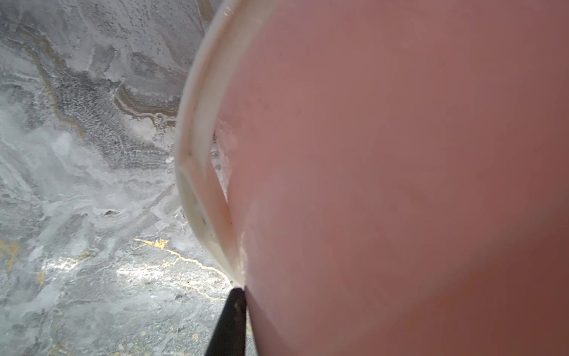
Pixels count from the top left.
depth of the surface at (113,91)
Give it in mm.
159
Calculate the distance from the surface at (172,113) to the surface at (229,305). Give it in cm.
14.1
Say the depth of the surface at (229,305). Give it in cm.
8.6
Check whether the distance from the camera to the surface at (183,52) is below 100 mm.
No
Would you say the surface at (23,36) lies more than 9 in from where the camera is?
No
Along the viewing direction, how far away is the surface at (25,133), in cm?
14.2
